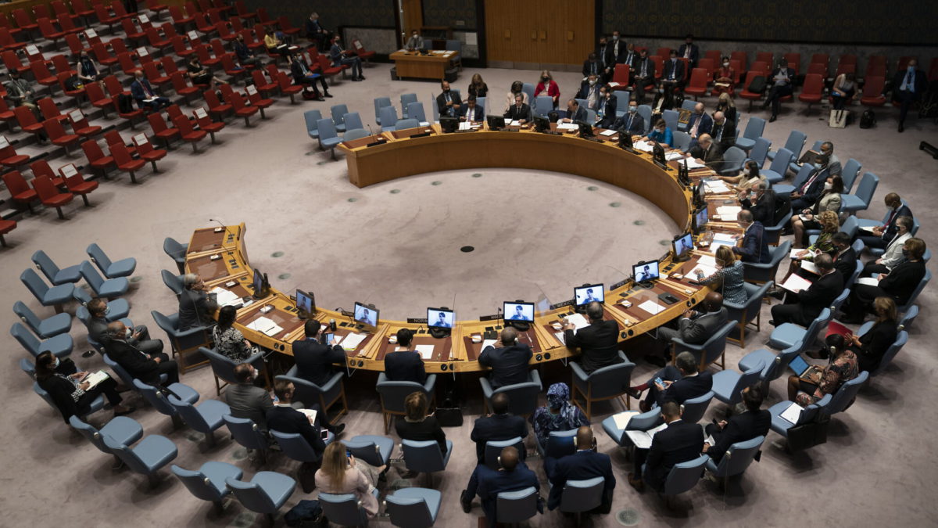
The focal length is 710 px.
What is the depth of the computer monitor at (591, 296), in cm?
865.6
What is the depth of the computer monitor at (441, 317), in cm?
843.8
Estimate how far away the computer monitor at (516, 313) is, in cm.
846.1
